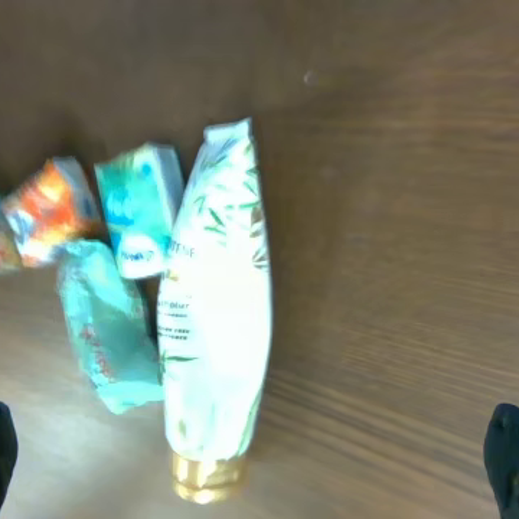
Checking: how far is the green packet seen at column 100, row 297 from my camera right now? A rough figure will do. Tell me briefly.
Estimated at 30 cm.

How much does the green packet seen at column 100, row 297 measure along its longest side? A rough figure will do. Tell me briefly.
About 11 cm.

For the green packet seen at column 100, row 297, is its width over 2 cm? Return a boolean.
true

